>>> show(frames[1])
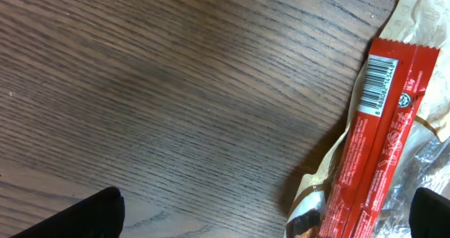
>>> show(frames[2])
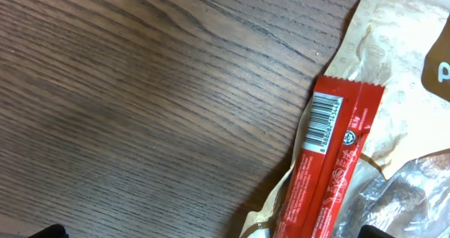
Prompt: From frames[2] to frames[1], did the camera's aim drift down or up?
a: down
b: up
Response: a

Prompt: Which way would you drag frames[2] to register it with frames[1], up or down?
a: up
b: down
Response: a

